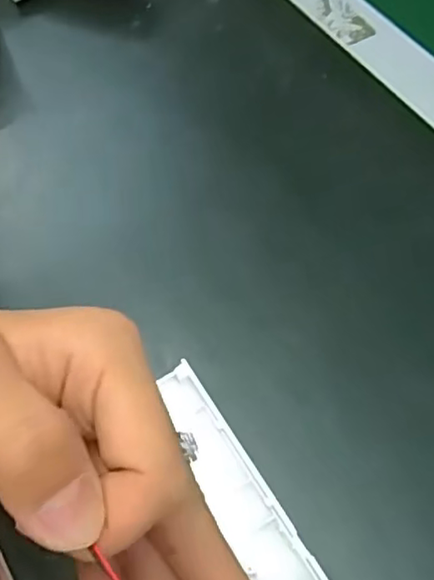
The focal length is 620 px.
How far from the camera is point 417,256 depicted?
0.30 meters

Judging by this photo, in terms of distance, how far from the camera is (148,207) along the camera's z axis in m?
0.34

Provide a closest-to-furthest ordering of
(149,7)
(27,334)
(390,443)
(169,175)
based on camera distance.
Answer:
(27,334) < (390,443) < (169,175) < (149,7)

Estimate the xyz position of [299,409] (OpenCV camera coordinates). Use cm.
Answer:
(3.8, 5.5, 28.8)

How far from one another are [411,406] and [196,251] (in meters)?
0.13

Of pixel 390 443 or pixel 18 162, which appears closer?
pixel 390 443

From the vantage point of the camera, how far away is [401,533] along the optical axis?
0.27 m

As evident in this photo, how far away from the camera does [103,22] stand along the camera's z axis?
0.40 m

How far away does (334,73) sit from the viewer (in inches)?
14.50

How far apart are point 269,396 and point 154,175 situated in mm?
142

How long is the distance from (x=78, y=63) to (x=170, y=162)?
3.91 inches

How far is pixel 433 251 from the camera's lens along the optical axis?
30.0 centimetres

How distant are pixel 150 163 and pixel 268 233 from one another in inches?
3.28

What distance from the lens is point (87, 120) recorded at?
36.7 cm

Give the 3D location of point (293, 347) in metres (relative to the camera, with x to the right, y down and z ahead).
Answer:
(0.036, 0.027, 0.299)

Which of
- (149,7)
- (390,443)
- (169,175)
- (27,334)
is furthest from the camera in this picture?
(149,7)

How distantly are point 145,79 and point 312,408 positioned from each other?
0.726 feet

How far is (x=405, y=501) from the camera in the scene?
26.8 centimetres

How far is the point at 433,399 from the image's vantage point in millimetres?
278

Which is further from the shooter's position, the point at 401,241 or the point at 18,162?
the point at 18,162

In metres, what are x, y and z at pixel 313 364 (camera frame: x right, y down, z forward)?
(0.045, 0.035, 0.294)

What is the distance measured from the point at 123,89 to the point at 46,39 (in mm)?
68

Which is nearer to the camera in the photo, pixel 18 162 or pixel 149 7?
pixel 18 162
